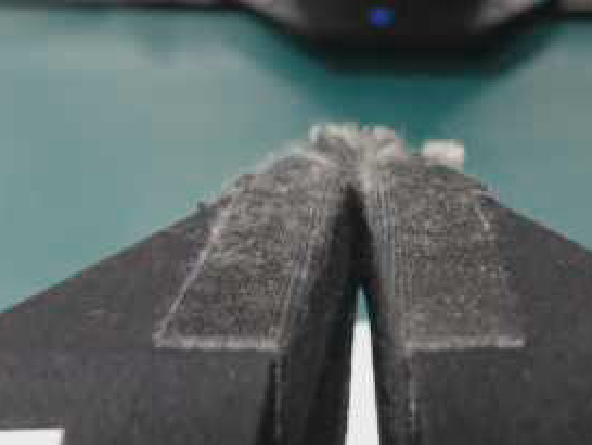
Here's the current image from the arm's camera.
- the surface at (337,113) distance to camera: 72.9 centimeters
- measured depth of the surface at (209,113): 73.0 centimeters
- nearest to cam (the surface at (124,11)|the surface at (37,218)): the surface at (37,218)
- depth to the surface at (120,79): 76.0 centimeters
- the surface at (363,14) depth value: 77.3 centimeters
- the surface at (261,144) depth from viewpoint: 70.5 centimeters
